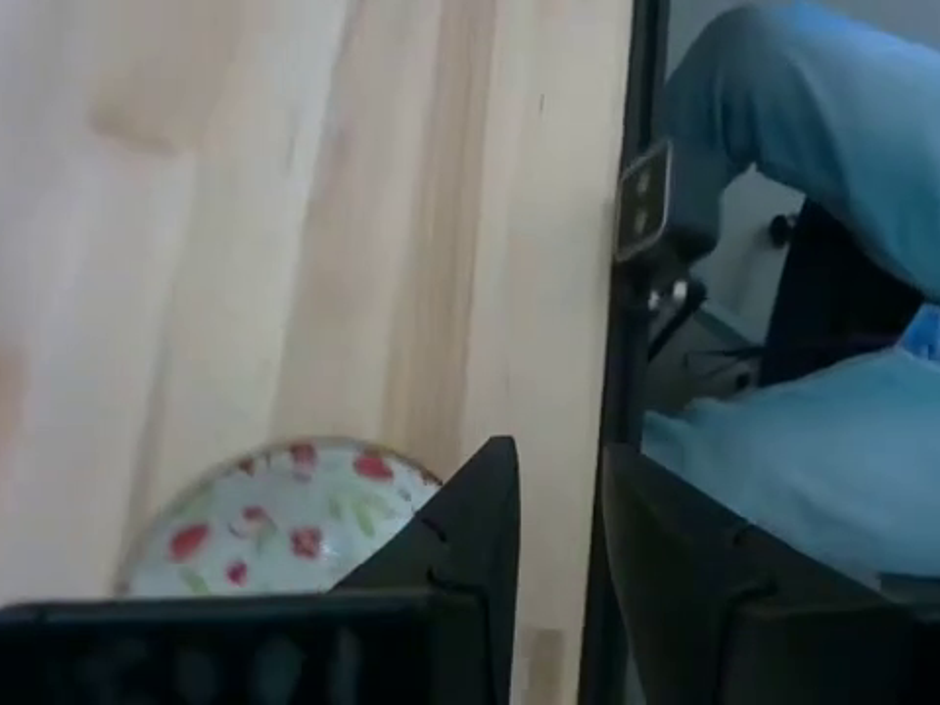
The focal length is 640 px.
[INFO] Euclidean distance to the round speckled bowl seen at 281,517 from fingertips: 176 mm
